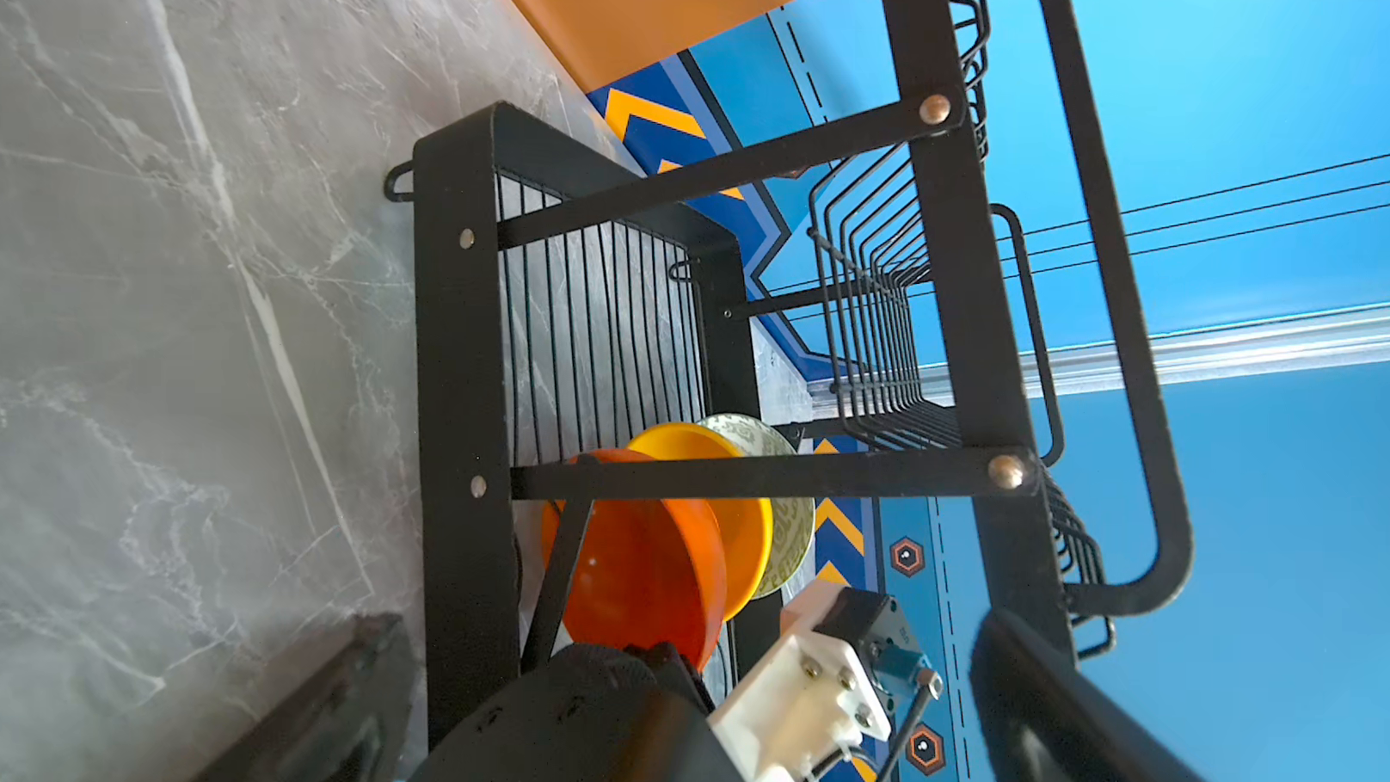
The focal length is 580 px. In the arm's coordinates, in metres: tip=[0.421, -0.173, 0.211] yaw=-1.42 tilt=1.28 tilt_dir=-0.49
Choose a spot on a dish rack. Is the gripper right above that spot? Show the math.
Dish rack: pixel (582, 309)
Spot straight below the gripper: (126, 619)
Gap right in the image: about 0.189 m
Gap up in the image: about 0.168 m
Image right, in the arm's axes = (cos(yaw), sin(yaw)) = (cos(-1.42), sin(-1.42)) = (0.150, -0.989)
Image up, in the arm's axes = (-sin(yaw), cos(yaw)) = (0.989, 0.150)
Move = gap right * image right + gap up * image up = 0.189 * (0.150, -0.989) + 0.168 * (0.989, 0.150) = (0.195, -0.162) m
New position = tip + move = (0.421, -0.173) + (0.195, -0.162) = (0.616, -0.335) m
Length of the move = sqrt(0.195^2 + (-0.162)^2) = 0.254 m
Lined up (within 0.02 m)? 0.254 >= 0.02, so no
